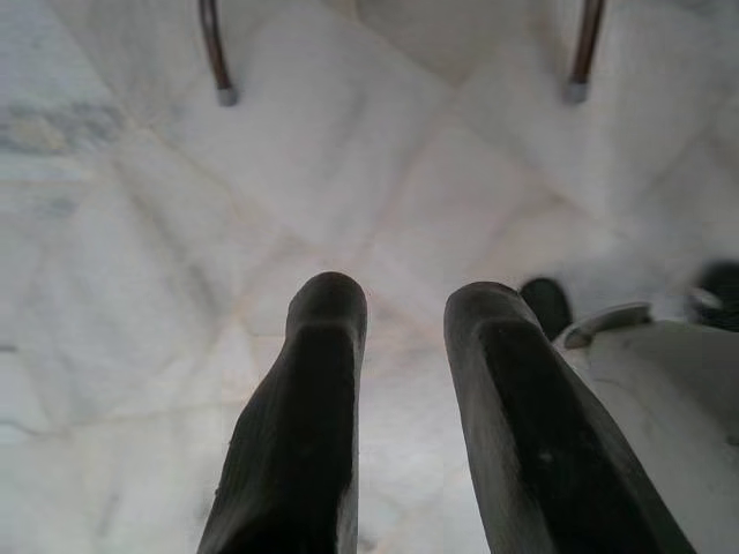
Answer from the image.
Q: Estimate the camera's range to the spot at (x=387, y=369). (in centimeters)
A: About 64.5 cm
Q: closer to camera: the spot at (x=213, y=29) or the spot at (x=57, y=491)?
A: The spot at (x=213, y=29)
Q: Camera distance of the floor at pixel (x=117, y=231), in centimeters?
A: About 70.0 cm
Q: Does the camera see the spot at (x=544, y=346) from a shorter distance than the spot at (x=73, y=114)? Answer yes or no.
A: Yes
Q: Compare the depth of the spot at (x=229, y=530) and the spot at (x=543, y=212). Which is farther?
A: The spot at (x=543, y=212)
